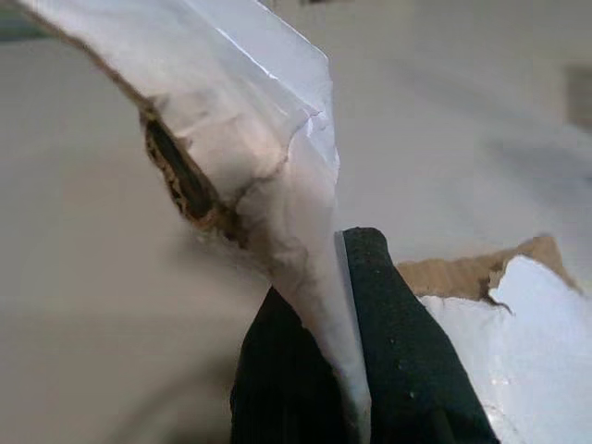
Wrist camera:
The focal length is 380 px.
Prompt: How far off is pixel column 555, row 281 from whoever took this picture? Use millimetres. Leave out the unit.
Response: 117

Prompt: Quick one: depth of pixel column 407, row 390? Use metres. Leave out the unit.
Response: 0.052

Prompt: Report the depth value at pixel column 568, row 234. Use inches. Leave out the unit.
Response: 5.7

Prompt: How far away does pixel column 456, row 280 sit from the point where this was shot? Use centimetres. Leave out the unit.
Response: 12.6

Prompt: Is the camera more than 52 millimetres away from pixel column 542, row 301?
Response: yes

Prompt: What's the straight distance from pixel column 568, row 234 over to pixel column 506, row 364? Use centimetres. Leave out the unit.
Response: 7.1

